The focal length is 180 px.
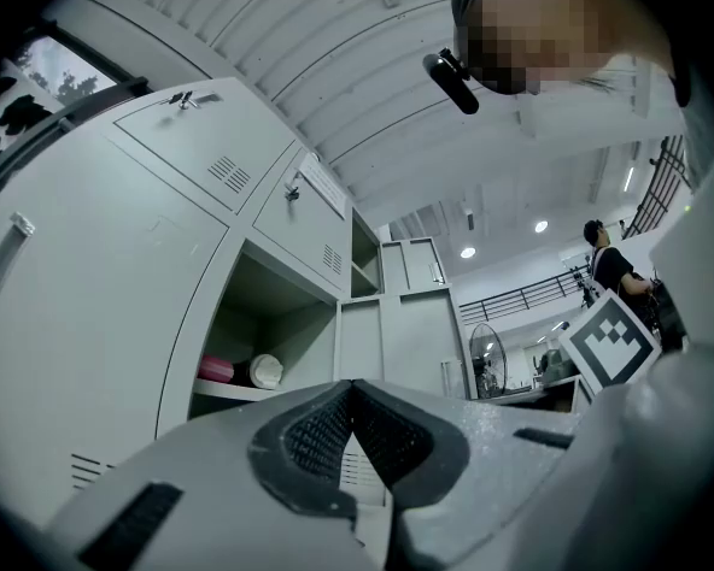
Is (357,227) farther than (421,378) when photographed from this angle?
Yes

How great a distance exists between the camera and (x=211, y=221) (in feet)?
0.68

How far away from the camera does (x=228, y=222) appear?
0.23 metres

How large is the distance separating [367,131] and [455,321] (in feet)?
5.32

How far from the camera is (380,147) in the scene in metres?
1.36

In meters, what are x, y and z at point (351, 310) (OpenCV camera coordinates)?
(-0.012, 0.057, 0.417)

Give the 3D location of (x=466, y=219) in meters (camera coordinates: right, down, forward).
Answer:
(2.956, -1.785, 4.431)

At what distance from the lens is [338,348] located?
1.204ft

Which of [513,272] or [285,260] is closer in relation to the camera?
[285,260]

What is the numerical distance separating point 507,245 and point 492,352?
3.36 m

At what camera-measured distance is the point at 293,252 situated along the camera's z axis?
0.34 m

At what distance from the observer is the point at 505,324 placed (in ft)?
15.59

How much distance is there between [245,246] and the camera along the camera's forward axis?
261mm

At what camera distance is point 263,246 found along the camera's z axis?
0.28 meters

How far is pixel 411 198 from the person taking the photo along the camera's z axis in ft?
4.97

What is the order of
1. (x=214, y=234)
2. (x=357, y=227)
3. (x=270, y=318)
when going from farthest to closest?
(x=357, y=227)
(x=270, y=318)
(x=214, y=234)

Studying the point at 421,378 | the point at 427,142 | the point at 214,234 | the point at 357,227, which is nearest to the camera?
the point at 214,234

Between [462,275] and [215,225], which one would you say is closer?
[215,225]

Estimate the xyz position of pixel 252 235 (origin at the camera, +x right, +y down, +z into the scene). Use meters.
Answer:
(-0.169, -0.083, 0.266)

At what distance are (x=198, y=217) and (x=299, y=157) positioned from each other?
0.40 m

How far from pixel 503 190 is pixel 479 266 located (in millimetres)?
2906

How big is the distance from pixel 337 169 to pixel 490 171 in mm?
1378

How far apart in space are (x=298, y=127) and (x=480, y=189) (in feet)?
14.27
